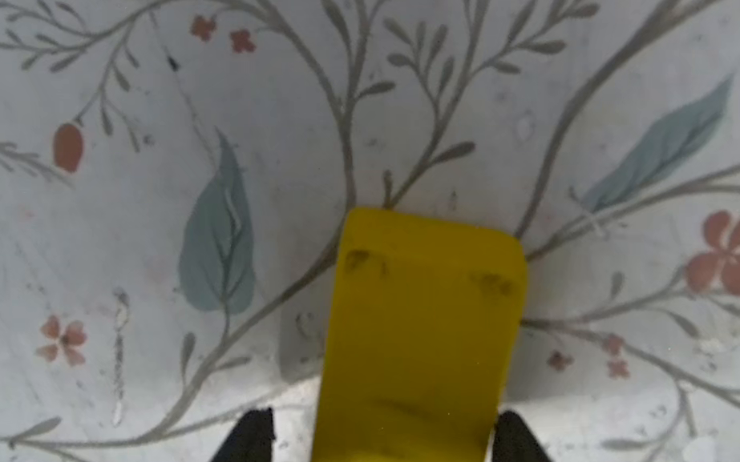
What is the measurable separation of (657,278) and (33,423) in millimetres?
127

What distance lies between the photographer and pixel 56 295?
0.11 meters

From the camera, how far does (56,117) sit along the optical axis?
9.5cm

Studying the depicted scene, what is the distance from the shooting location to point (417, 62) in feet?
0.28

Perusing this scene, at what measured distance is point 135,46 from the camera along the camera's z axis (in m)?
0.09

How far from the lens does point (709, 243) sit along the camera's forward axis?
93mm

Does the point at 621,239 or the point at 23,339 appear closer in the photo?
the point at 621,239

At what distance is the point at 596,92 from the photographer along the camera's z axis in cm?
8.5

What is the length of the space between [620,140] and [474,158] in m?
0.02

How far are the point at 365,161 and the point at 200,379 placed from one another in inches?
2.13

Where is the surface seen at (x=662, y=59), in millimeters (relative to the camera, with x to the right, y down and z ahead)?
(47, -26, 82)

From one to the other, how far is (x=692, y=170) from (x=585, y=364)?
0.04m

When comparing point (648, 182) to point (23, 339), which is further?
point (23, 339)

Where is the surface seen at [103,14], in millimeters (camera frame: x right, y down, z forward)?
(-45, -34, 88)

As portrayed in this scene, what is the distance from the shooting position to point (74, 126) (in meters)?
0.10

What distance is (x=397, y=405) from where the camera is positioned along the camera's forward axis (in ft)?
0.30

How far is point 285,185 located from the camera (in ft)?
0.32

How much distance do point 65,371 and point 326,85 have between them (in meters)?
0.08

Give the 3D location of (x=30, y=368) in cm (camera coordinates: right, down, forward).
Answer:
(-6.8, 2.5, 11.7)

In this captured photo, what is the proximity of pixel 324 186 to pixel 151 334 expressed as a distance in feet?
0.15
